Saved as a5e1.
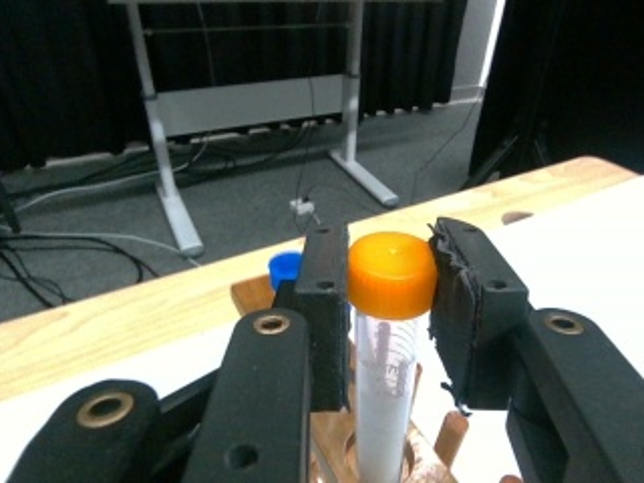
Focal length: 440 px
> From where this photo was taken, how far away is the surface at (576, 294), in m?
0.34
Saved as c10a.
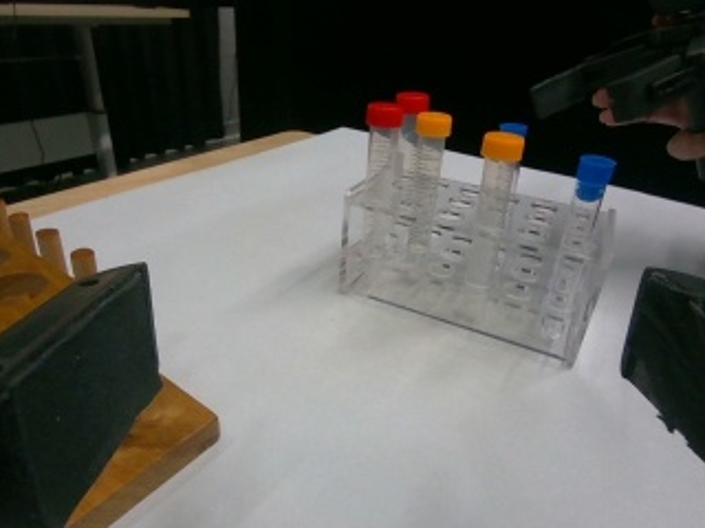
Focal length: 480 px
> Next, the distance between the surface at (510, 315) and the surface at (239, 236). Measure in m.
0.23
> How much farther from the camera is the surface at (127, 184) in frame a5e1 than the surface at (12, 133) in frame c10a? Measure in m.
0.29
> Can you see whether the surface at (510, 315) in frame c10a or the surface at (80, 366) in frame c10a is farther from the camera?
surface at (510, 315) in frame c10a
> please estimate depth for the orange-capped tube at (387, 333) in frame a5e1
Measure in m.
0.09
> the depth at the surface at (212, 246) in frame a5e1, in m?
1.45
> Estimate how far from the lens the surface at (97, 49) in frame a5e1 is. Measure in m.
1.77
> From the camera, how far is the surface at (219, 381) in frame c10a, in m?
0.25
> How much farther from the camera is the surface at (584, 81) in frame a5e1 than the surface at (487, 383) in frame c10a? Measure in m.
0.95
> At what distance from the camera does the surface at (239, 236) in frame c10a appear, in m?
0.40
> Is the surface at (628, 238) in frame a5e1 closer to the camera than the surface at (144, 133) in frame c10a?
yes
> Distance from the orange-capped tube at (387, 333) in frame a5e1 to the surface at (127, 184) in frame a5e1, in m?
1.91
